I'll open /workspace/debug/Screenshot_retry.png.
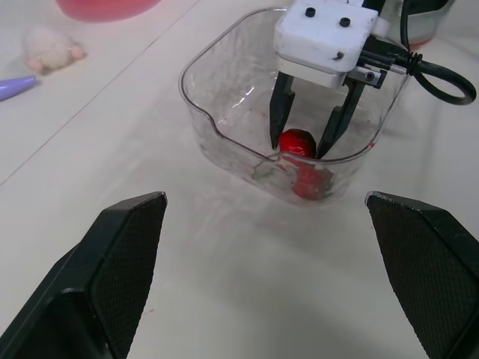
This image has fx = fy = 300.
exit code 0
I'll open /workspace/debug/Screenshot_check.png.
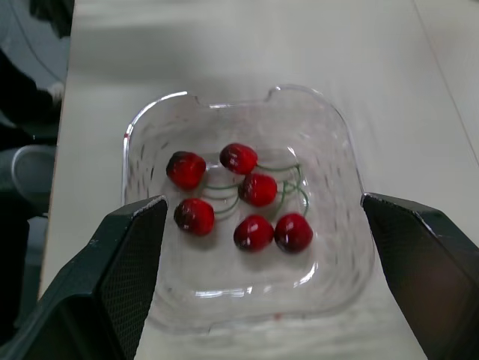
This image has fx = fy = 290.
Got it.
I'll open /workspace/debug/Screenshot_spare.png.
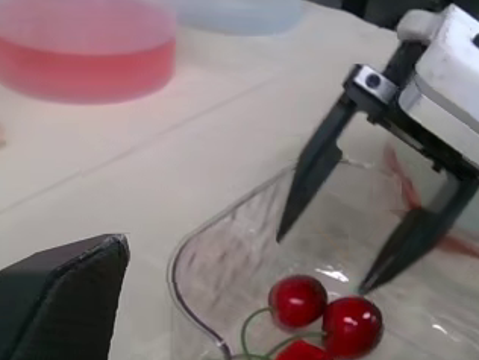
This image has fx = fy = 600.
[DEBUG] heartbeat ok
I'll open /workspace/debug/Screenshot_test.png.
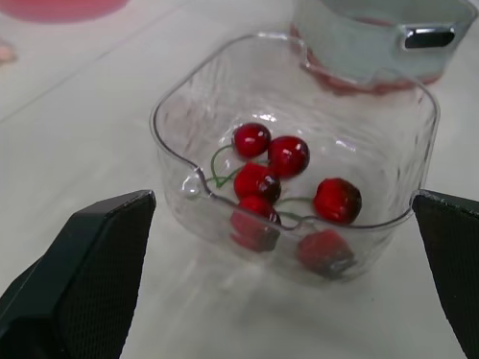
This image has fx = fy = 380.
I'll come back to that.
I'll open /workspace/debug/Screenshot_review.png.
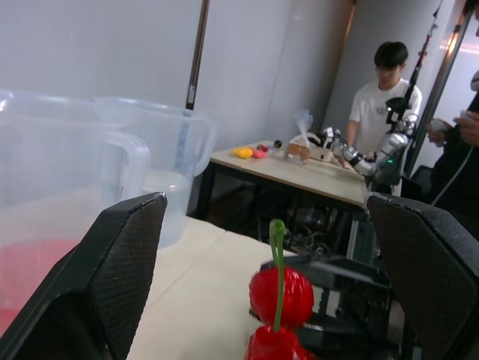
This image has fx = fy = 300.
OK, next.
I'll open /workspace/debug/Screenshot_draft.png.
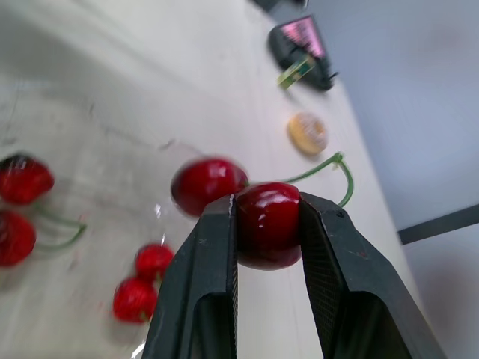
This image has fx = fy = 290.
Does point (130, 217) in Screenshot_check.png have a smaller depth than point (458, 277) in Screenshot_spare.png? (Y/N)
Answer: Y
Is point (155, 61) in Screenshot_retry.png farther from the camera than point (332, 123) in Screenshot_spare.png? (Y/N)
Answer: Y
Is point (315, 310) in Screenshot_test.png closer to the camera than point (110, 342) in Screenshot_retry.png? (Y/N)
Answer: N
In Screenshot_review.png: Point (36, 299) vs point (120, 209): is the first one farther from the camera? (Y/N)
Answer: N
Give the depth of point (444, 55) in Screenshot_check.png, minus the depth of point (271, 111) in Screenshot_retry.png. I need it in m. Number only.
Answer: 0.07
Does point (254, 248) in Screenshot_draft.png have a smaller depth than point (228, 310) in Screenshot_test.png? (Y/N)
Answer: Y
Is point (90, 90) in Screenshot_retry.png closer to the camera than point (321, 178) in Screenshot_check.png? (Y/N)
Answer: N
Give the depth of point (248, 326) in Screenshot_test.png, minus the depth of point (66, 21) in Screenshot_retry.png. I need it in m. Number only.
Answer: -0.20
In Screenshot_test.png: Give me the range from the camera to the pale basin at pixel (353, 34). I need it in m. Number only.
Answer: 0.31
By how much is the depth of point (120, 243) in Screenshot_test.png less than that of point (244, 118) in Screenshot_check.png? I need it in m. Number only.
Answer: 0.20
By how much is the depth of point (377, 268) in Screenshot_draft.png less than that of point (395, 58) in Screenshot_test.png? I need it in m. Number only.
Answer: 0.27
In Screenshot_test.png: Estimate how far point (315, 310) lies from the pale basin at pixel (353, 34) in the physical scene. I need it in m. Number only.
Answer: 0.23
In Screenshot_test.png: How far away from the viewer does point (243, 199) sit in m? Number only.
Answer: 0.25
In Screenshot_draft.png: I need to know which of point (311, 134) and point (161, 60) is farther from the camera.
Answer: point (311, 134)
